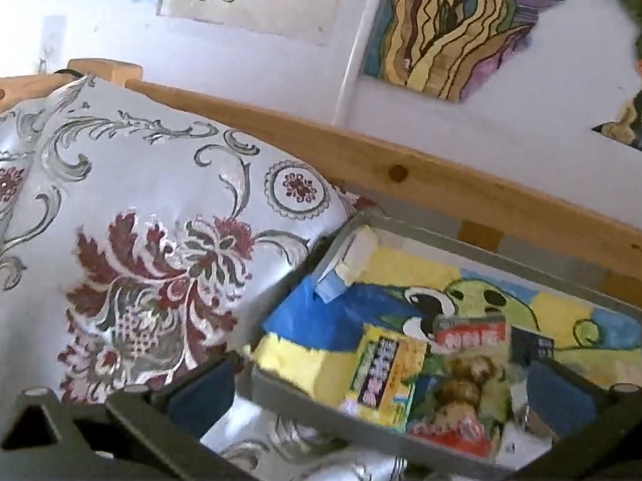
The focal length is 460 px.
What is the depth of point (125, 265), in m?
0.30
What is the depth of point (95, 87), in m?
0.38
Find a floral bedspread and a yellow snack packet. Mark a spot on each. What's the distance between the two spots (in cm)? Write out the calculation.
Floral bedspread: pixel (94, 241), depth ≈ 29.3 cm
Yellow snack packet: pixel (389, 357), depth ≈ 35.1 cm
Difference across the image ≈ 23.8 cm
Depth difference = 35.1 − 29.3 = 5.8 cm
Distance = √(difference across the image² + depth difference²) = √(23.8² + 5.8²) = 24.5 cm
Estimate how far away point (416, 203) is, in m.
0.51
